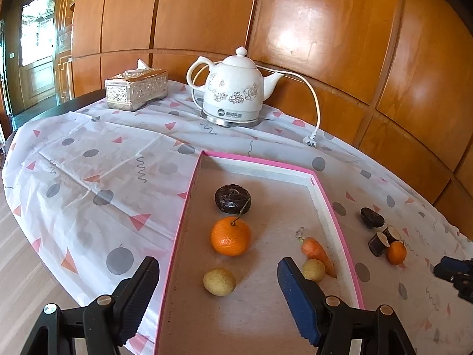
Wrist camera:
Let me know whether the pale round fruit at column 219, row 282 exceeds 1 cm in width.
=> yes
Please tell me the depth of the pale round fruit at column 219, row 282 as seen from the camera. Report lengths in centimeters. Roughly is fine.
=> 16 cm
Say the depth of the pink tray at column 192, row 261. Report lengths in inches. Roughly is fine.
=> 8 in
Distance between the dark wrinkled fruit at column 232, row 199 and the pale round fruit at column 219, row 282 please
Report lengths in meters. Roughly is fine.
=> 0.10 m
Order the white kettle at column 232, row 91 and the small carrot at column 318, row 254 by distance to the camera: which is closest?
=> the small carrot
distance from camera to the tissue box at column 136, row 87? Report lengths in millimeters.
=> 447 mm
